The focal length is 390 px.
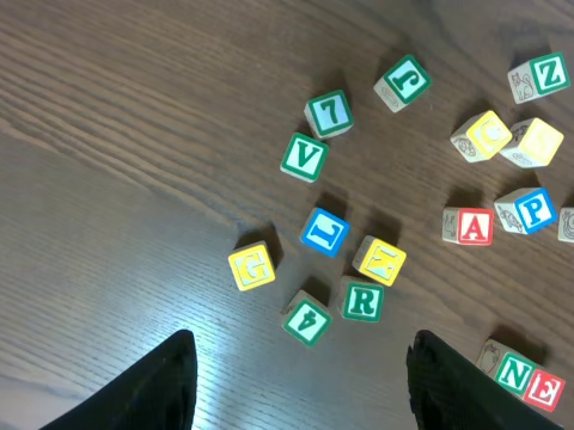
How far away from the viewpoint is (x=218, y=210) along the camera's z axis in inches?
13.11

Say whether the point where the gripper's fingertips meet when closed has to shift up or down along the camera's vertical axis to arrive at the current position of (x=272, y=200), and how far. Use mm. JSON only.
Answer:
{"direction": "up", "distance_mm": 47}

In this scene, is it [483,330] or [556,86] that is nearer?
[556,86]

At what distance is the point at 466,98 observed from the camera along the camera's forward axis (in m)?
0.336

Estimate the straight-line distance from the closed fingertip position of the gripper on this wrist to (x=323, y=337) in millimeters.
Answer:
258

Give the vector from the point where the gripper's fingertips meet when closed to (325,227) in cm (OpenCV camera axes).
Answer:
(2.9, -2.4, 21.1)

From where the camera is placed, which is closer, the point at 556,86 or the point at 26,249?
the point at 556,86

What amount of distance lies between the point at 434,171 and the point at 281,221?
142 millimetres

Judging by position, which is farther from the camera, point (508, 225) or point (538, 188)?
point (508, 225)

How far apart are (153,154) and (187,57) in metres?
0.086

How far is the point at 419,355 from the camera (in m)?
0.088

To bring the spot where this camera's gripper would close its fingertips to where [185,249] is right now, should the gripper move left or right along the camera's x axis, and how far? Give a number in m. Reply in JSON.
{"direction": "left", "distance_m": 0.088}

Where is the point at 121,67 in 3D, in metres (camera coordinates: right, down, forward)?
(-0.137, -0.123, 0.326)

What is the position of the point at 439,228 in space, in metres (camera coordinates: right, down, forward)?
(0.135, 0.012, 0.340)

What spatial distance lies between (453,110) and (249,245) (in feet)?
0.699

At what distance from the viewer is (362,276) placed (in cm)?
33.8

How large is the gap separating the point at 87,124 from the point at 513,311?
1.334ft

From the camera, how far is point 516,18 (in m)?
0.335

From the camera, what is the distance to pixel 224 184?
0.332 m

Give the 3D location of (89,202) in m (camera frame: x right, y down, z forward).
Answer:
(-0.165, -0.011, 0.329)

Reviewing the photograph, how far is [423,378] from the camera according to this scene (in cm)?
8.4

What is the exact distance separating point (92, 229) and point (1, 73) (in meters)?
0.147

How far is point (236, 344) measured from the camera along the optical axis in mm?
338

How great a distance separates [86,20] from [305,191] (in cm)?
23.0

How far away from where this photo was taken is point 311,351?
0.341 m
